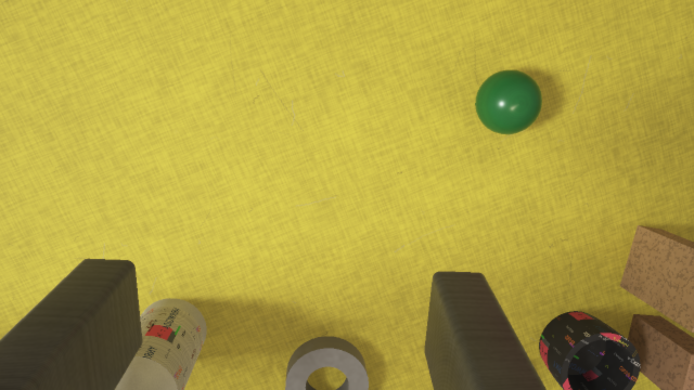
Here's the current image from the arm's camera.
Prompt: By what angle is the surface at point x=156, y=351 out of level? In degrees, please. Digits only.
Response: 90

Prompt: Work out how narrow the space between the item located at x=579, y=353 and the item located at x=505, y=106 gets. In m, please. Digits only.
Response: 0.150

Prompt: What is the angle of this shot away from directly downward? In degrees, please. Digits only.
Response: 12

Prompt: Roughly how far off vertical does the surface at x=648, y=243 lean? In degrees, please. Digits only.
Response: 0

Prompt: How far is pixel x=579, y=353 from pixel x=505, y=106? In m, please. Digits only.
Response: 0.210

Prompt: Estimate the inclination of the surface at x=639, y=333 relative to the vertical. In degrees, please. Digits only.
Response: 0

